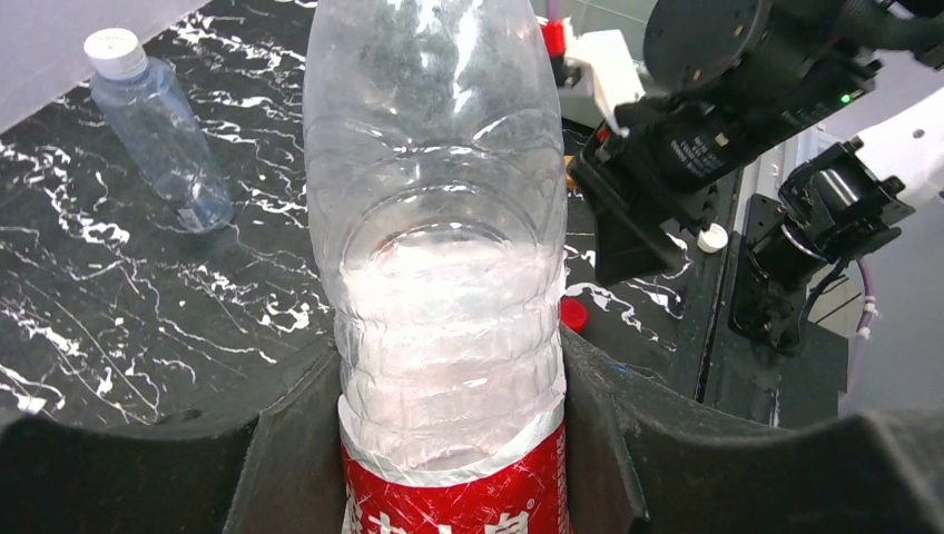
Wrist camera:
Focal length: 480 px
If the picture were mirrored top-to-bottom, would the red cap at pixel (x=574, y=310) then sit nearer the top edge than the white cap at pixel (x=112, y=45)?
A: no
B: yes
B: yes

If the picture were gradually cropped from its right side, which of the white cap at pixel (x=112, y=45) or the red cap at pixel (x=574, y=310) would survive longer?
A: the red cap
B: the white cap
B: the white cap

